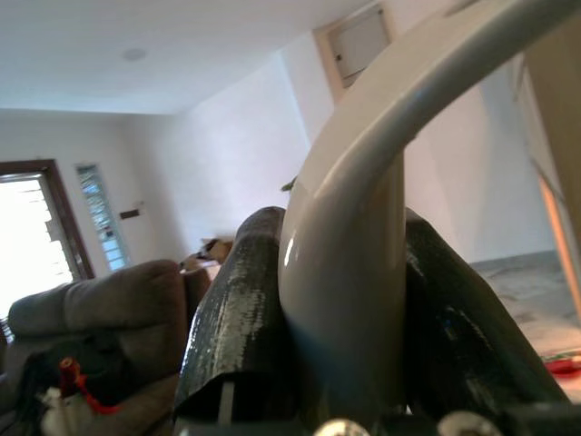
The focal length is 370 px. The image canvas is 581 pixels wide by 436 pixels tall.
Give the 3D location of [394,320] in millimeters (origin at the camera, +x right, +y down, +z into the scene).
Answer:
(17, 17, 59)

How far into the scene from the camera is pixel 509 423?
0.068 meters

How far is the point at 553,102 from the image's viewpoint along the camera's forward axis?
790mm

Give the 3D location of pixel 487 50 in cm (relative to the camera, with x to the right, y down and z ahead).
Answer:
(3.5, -3.0, 6.6)

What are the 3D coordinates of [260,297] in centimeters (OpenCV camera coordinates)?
(-0.5, 1.4, 6.0)

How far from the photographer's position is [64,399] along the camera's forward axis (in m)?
1.160

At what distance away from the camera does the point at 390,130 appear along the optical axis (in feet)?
0.244

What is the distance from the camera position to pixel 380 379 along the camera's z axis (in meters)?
0.061

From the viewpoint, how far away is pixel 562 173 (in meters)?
0.790

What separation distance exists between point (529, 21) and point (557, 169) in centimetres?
90.5

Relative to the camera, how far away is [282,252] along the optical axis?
0.200ft

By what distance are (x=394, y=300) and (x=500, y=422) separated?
34mm

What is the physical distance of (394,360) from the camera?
2.40 inches

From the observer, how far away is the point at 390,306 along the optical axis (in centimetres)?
5.8
